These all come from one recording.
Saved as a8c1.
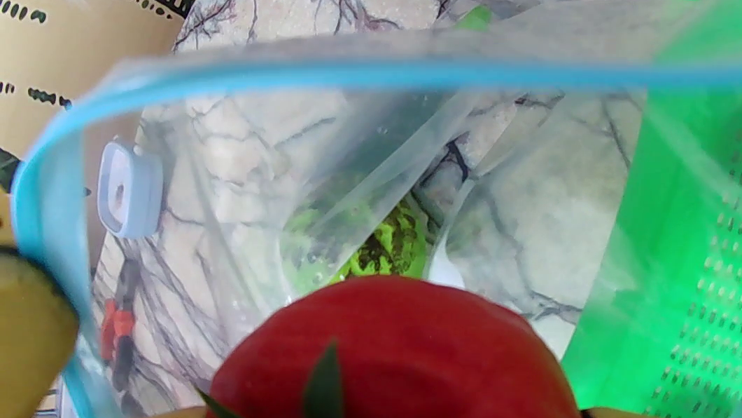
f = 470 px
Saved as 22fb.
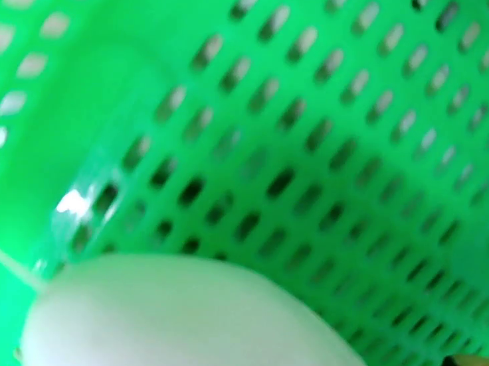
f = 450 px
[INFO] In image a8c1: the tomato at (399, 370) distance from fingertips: 2.5 cm.
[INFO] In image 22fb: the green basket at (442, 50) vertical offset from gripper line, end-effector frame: 5.9 cm up.
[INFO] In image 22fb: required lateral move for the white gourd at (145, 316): Left.
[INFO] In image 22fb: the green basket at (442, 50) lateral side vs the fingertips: Right.
